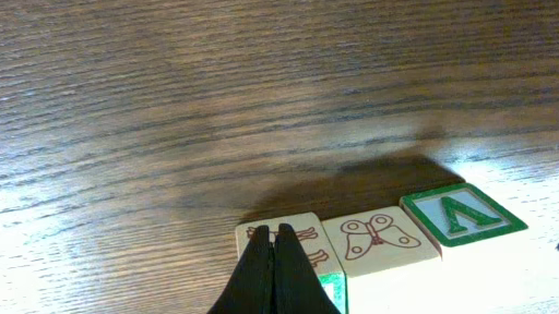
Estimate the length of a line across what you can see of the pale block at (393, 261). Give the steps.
True span: about 3.0 cm
Endpoints: (345, 271), (437, 252)
Span in the image = sqrt((437 - 345)^2 + (271 - 252)^2) = 94 px
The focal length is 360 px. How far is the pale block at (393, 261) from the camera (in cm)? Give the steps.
Depth = focal length * true span / span in the image = 360 * 3.0 / 94 = 11.5 cm
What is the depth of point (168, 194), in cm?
11.9
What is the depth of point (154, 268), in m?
0.127
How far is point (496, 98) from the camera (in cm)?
12.8
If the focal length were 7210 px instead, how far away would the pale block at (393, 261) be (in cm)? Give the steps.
Depth = focal length * true span / span in the image = 7210 * 3.0 / 94 = 230.1 cm
